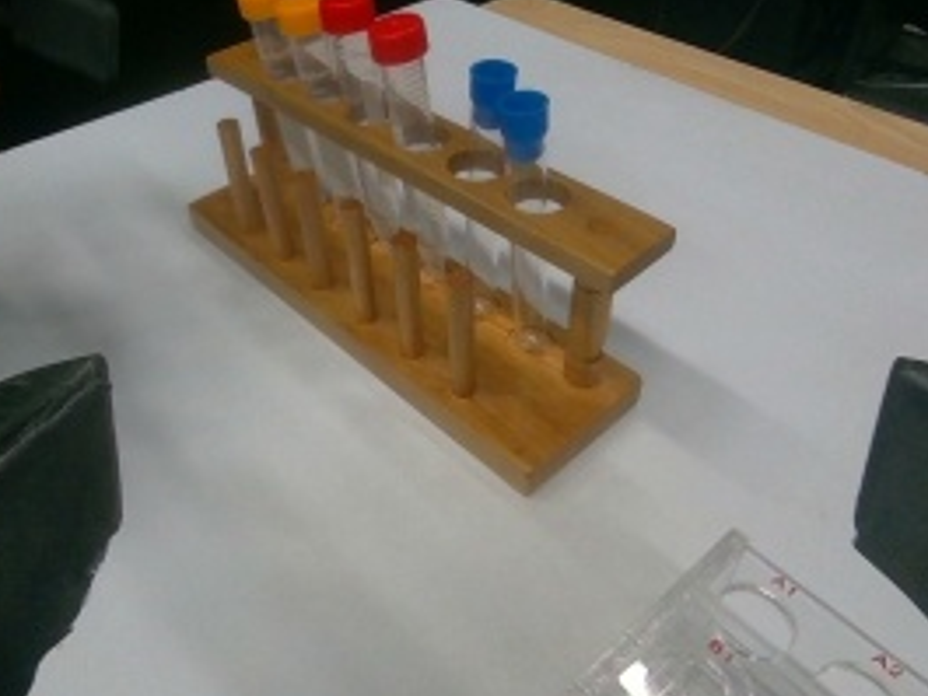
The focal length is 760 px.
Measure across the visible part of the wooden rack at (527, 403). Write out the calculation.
True size: about 20.8 cm
Opposite edges: (230, 177), (637, 380)
Size in pixels = sqrt((637 - 230)^2 + (380 - 177)^2) = 455 px
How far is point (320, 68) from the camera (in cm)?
32.1
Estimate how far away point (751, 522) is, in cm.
26.6
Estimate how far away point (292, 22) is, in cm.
30.4
